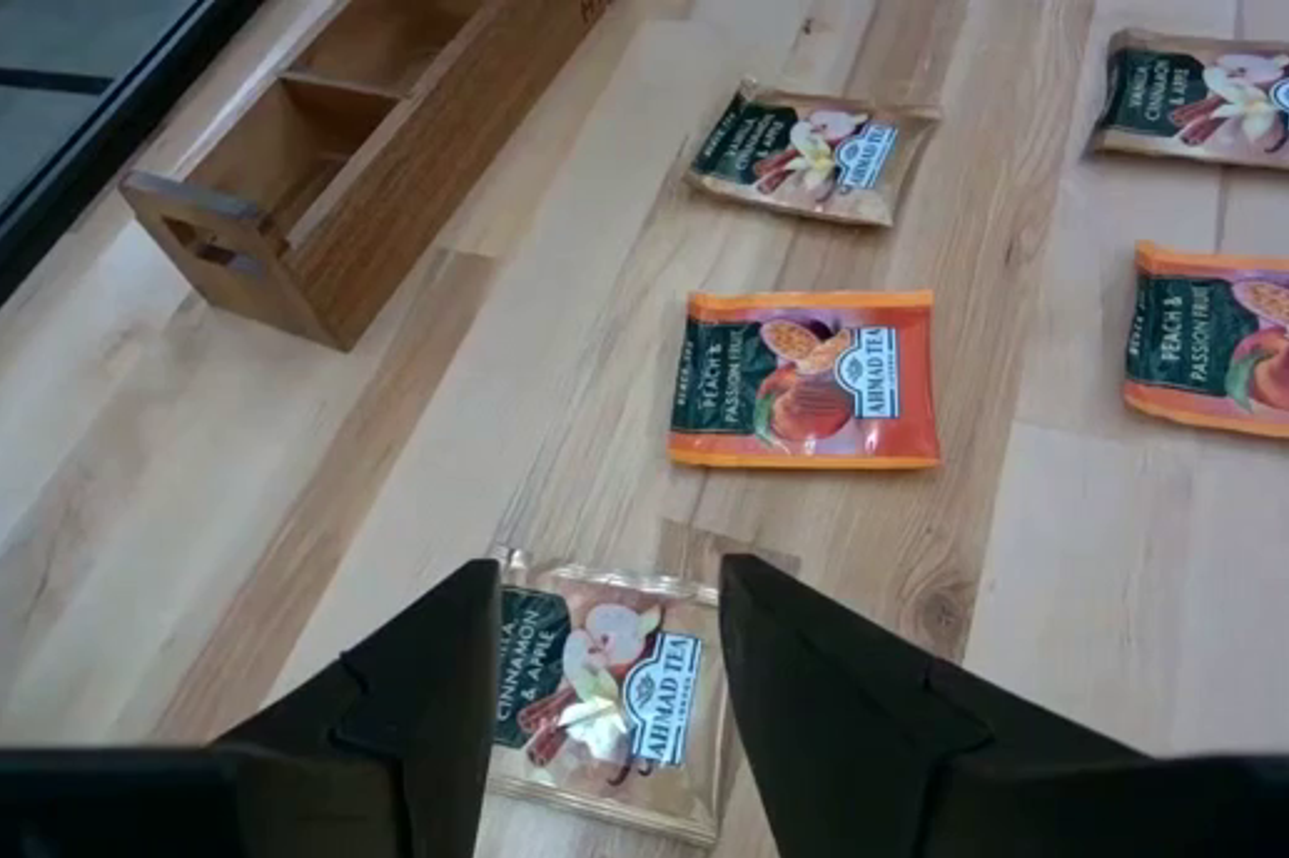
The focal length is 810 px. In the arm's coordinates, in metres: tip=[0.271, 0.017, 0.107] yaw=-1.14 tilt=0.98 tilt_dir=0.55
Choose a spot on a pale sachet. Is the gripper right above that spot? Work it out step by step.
Pale sachet: at (599, 687)
Going straight down, the gripper lands at: (663, 790)
Gap right in the picture: about -0.015 m
Gap up in the picture: about 0.025 m
Picture right, in the arm's axes = (cos(yaw), sin(yaw)) = (cos(-1.14), sin(-1.14)) = (0.418, -0.909)
Picture up, in the arm's axes = (-sin(yaw), cos(yaw)) = (0.909, 0.418)
Move = gap right * picture right + gap up * picture up = -0.015 * (0.418, -0.909) + 0.025 * (0.909, 0.418) = (0.016, 0.024) m
Goal = tip + move = (0.271, 0.017) + (0.016, 0.024) = (0.287, 0.041) m
Distance to move = sqrt(0.016^2 + 0.024^2) = 0.029 m
Lined up (within 0.02 m)? 0.029 >= 0.02, so no
